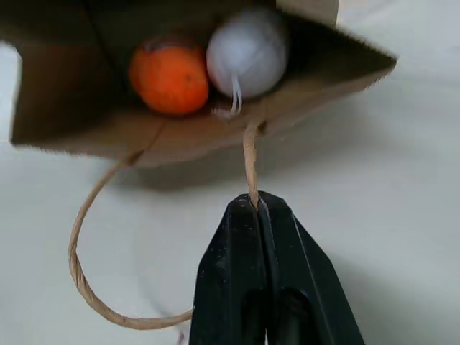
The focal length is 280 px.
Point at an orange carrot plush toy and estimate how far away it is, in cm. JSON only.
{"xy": [168, 75], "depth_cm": 19.2}
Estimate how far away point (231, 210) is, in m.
0.08
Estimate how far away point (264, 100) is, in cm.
19.0
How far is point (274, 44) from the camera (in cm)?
17.7
